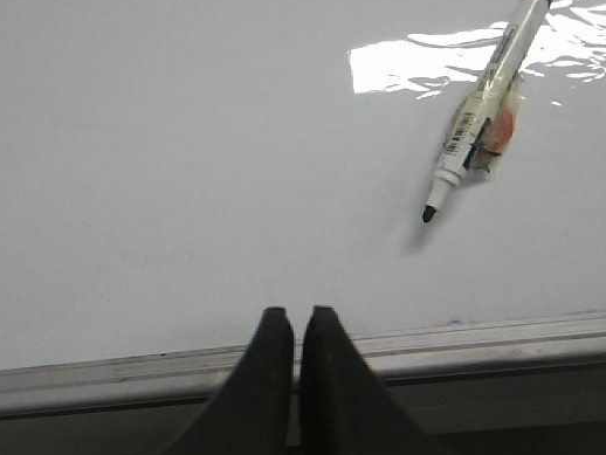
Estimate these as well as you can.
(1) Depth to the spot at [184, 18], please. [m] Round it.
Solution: approx. 0.33 m
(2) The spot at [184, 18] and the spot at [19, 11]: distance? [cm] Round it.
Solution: approx. 10 cm
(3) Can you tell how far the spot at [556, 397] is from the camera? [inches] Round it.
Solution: approx. 11 in
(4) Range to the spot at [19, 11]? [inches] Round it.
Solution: approx. 13 in
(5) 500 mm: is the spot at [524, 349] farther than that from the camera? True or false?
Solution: false
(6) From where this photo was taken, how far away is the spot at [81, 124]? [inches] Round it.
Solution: approx. 12 in
